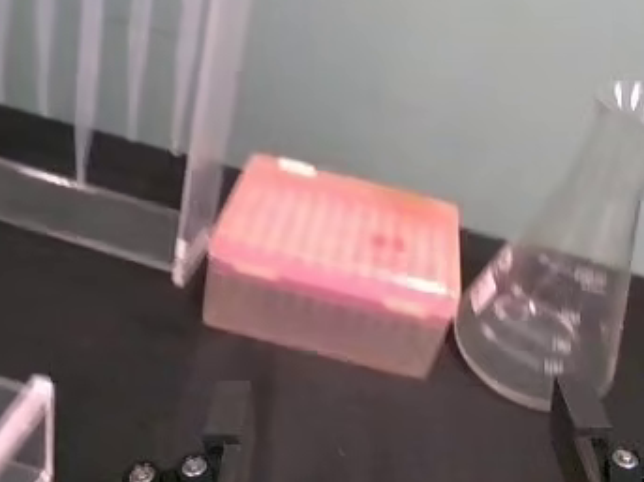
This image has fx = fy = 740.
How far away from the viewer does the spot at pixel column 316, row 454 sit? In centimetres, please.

31.4 cm

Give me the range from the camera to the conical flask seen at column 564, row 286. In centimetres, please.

33.2 cm

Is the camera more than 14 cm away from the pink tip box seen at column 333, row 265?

Yes

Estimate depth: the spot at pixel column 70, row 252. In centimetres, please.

38.2 cm

